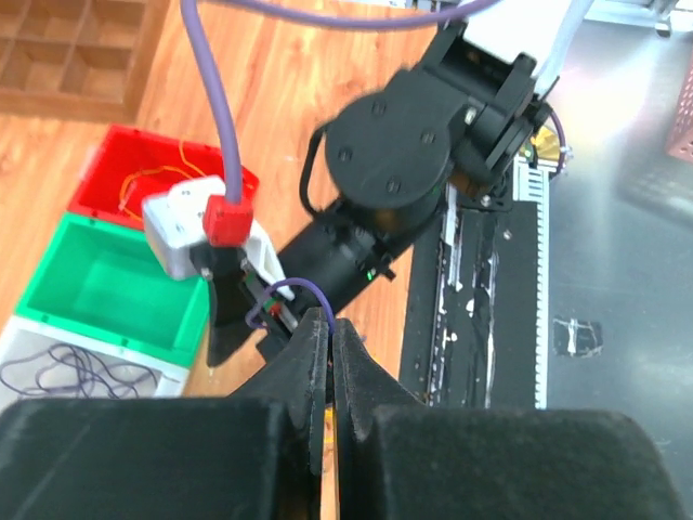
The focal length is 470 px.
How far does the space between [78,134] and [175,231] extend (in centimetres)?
52.8

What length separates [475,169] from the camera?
0.916 feet

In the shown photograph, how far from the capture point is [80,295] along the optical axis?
1.793 ft

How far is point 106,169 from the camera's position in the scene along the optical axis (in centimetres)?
54.6

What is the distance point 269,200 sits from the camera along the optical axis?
1.977ft

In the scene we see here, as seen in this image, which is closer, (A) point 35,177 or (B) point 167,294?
(B) point 167,294

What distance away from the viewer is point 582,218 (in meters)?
0.61

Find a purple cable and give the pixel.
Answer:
(295, 281)

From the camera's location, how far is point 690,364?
547mm

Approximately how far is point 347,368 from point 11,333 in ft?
1.63

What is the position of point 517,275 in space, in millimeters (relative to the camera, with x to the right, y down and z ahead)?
(208, 19, 576)

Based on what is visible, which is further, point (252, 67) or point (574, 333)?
point (252, 67)

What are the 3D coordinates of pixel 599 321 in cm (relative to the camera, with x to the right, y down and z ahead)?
(30.0, 7.3, 56.1)

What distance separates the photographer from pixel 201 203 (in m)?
0.23

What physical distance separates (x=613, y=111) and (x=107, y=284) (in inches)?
28.22

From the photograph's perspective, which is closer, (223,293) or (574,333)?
(223,293)

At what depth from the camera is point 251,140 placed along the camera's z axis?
633mm

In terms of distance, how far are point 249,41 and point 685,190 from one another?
0.64m
